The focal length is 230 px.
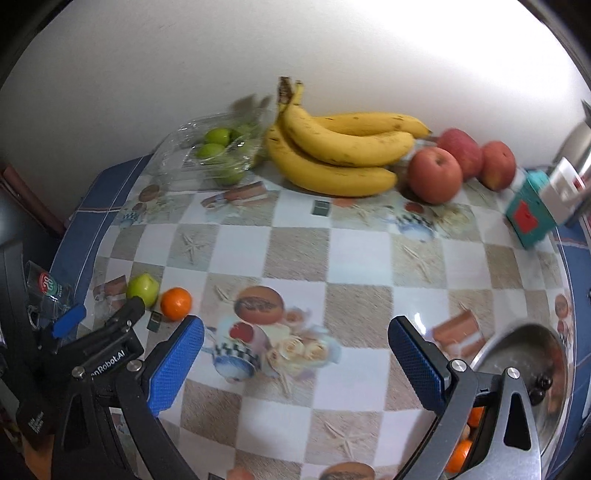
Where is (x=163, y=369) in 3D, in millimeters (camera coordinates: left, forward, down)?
(48, 65, 42)

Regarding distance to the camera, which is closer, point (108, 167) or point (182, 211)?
point (182, 211)

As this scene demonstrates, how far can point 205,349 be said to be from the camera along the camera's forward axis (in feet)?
0.68

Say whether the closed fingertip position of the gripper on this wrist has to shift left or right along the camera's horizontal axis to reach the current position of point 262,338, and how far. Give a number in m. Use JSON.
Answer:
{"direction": "left", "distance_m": 0.032}

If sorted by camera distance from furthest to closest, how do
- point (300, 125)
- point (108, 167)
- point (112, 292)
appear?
point (108, 167) → point (112, 292) → point (300, 125)

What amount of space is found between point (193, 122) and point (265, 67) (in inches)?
6.53

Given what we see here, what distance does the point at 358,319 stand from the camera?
20.1 centimetres

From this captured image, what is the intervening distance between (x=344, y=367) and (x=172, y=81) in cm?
49.0

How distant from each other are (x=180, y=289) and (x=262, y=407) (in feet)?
0.48

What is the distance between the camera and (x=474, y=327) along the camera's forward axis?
174mm

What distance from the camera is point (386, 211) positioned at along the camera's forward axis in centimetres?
25.0

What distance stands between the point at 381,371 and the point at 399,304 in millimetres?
67

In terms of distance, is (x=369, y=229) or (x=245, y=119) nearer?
(x=369, y=229)

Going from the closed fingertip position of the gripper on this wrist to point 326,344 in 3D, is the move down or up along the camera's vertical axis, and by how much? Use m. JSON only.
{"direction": "down", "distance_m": 0.047}

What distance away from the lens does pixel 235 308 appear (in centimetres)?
22.3

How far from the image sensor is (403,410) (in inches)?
6.10

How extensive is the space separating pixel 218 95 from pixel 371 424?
1.610 feet

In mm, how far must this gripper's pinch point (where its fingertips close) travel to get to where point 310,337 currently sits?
84

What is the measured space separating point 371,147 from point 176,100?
354 mm

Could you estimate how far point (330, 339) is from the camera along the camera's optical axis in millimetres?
197

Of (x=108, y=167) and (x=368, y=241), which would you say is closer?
(x=368, y=241)

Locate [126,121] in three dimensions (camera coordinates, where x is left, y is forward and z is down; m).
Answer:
(0.366, 0.330, -0.289)

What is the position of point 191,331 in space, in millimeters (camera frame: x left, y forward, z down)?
(48, 94, 36)

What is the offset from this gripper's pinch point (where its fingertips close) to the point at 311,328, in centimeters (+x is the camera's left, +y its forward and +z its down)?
(-1.5, 7.5, 3.4)

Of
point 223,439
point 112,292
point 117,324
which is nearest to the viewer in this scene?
point 117,324

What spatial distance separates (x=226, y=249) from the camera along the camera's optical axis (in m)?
0.26

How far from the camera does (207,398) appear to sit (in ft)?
0.60
